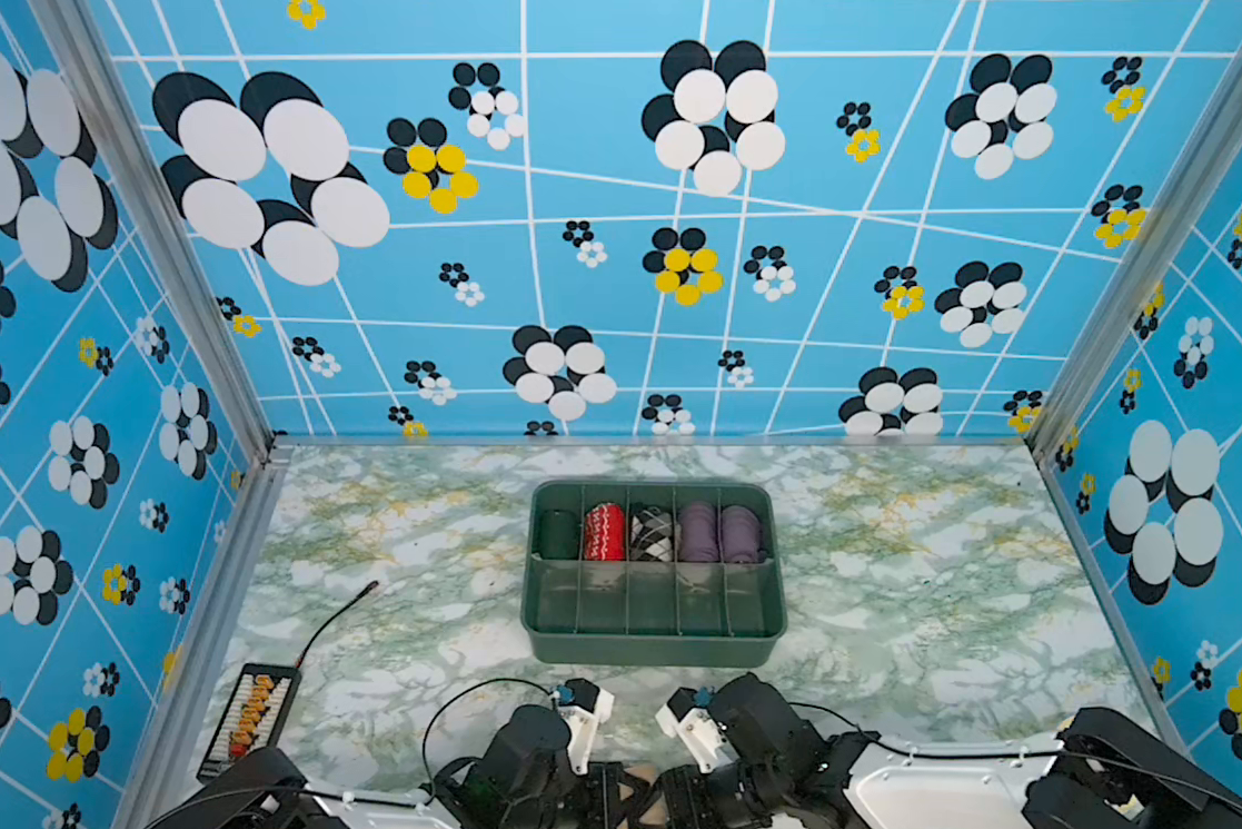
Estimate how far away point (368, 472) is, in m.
1.191
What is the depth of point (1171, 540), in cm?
99.6
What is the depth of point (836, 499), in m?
1.157
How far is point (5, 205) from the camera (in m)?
0.763
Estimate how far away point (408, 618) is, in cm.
103.3
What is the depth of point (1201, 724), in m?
0.945
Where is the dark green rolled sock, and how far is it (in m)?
(559, 531), 1.050 m
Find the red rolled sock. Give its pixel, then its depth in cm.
(606, 524), 104.9 cm
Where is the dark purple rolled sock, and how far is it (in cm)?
(739, 524), 104.6 cm
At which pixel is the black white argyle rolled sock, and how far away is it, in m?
(651, 526), 1.044 m
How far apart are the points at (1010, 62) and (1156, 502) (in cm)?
55.4
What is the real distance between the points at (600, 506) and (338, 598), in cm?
35.8
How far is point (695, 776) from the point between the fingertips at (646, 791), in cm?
9.7
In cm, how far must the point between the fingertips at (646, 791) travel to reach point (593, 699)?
12.3
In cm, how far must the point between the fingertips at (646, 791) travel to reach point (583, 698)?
13.0
